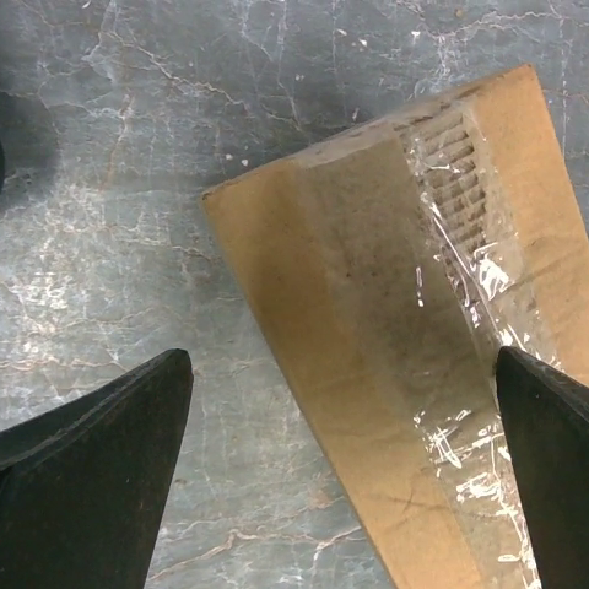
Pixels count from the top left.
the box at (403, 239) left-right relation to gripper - right
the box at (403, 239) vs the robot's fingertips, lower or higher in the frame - higher
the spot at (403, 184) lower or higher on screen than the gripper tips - higher
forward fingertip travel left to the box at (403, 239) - 2.0 cm
